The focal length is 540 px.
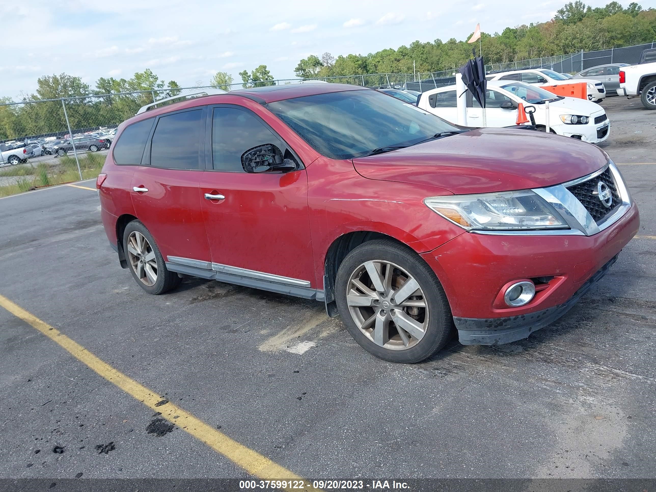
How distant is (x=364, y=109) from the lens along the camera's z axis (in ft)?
14.6

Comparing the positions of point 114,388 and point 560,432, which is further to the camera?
point 114,388

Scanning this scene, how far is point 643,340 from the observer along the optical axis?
3.45m

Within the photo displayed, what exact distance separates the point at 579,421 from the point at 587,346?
84 centimetres

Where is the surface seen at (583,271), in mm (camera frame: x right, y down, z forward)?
(1463, 143, 3111)

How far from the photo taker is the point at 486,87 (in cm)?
1216

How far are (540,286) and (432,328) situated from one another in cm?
67

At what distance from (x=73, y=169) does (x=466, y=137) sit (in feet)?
59.4

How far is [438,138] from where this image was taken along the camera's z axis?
4.29 meters

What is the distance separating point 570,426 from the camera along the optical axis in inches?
108

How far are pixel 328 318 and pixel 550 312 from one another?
1.87 m

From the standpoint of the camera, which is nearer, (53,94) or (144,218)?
(144,218)

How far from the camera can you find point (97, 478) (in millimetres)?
2822

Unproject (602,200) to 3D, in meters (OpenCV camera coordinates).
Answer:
(1.72, -0.28, 3.40)

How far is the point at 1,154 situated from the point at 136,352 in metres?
24.6

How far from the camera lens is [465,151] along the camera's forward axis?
11.9ft

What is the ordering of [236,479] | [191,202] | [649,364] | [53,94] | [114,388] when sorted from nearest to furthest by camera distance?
[236,479] < [649,364] < [114,388] < [191,202] < [53,94]

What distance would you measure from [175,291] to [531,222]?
3.91 metres

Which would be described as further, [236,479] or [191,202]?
[191,202]

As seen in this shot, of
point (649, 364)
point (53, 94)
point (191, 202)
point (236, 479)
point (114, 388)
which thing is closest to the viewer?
point (236, 479)

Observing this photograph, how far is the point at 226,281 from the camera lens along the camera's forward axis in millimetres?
4684

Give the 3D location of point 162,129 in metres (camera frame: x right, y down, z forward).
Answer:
(-1.57, -1.11, 5.15)

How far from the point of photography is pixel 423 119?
478cm
